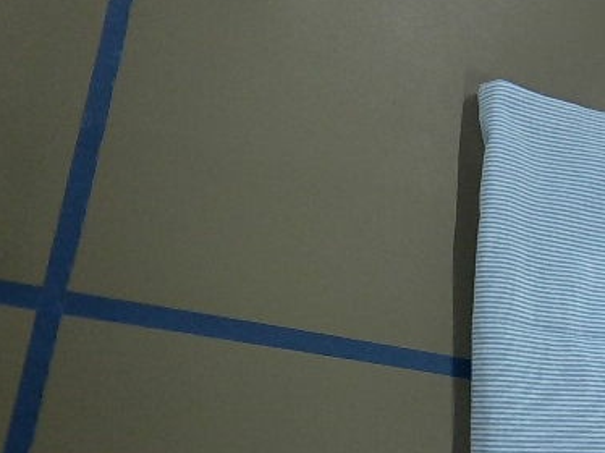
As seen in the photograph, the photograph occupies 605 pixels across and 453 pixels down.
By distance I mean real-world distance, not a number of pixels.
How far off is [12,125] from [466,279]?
0.224 m

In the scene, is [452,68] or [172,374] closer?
[172,374]

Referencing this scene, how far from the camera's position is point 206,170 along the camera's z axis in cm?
35.2

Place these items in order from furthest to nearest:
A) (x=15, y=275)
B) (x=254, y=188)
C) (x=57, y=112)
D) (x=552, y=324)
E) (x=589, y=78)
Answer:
(x=589, y=78) > (x=552, y=324) > (x=254, y=188) > (x=57, y=112) > (x=15, y=275)

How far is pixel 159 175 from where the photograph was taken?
344 millimetres

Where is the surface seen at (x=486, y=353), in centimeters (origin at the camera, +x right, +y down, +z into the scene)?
(9.3, 6.5, 37.5)

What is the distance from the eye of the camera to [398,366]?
36.1 centimetres

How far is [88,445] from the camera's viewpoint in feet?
1.014

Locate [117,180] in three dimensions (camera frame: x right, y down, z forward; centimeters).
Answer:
(-8.0, -2.0, 33.8)

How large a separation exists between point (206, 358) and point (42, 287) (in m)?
0.073

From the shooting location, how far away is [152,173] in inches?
13.52

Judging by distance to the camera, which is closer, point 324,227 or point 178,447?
point 178,447

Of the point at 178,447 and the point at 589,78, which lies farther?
the point at 589,78

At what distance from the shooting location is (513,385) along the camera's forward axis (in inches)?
14.76

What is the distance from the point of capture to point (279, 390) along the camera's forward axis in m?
0.339

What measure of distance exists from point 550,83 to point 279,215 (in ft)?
0.627

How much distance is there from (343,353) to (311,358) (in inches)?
0.65

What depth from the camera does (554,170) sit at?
0.419m

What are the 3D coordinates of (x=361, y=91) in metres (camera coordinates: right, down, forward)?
(0.031, -0.070, 0.389)

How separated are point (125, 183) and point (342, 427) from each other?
14.7 cm

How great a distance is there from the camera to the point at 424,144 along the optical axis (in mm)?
394

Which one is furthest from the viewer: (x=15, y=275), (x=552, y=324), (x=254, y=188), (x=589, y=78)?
(x=589, y=78)

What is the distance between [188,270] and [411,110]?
0.147 m
